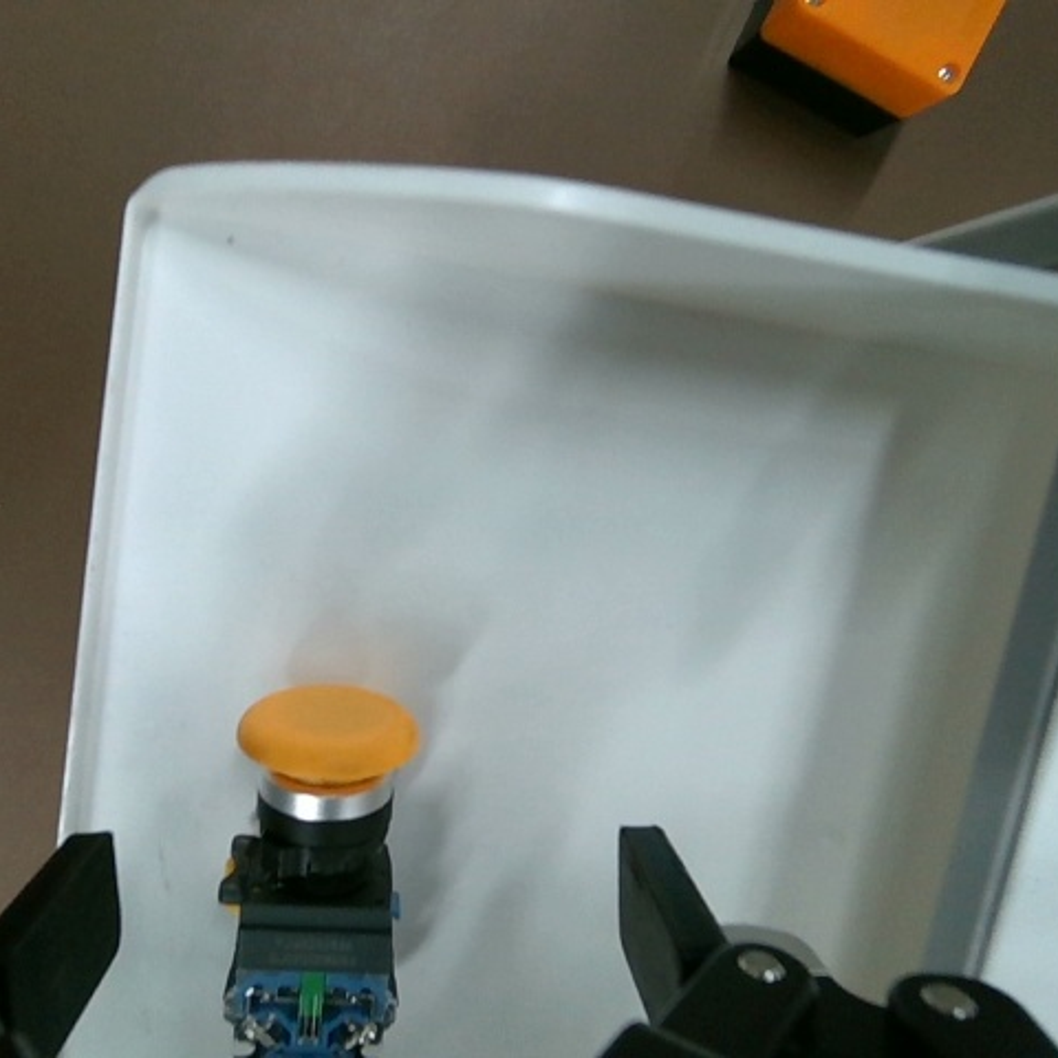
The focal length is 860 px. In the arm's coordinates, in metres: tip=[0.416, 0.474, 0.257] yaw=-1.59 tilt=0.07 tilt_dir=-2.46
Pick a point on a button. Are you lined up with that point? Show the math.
Button: pixel (316, 860)
Where the gripper would land: (368, 819)
Error right in the picture ≈ -0.010 m
Error up in the picture ≈ -0.008 m
Picture right, in the arm's axes = (cos(yaw), sin(yaw)) = (cos(-1.59), sin(-1.59)) = (-0.019, -1.000)
Picture up, in the arm's axes = (-sin(yaw), cos(yaw)) = (1.000, -0.019)
Move = error right · picture right + error up · picture up = -0.010 · (-0.019, -1.000) + (-0.008) · (1.000, -0.019) = (-0.008, 0.010) m
Goal = tip + move = (0.416, 0.474) + (-0.008, 0.010) = (0.408, 0.484) m
Length of the move = √((-0.008)² + 0.010²) = 0.013 m
Lined up (within 0.02 m)? 0.013 < 0.02, so yes
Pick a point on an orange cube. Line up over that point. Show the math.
Orange cube: pixel (871, 45)
Where the gripper would land: (368, 819)
Error right in the picture ≈ 0.201 m
Error up in the picture ≈ 0.218 m
Picture right, in the arm's axes = (cos(yaw), sin(yaw)) = (cos(-1.59), sin(-1.59)) = (-0.019, -1.000)
Picture up, in the arm's axes = (-sin(yaw), cos(yaw)) = (1.000, -0.019)
Move = error right · picture right + error up · picture up = 0.201 · (-0.019, -1.000) + 0.218 · (1.000, -0.019) = (0.214, -0.205) m
Goal = tip + move = (0.416, 0.474) + (0.214, -0.205) = (0.630, 0.269) m
Length of the move = √(0.214² + (-0.205)²) = 0.296 m
Lined up before moving (within 0.02 m)? 0.296 ≥ 0.02, so no
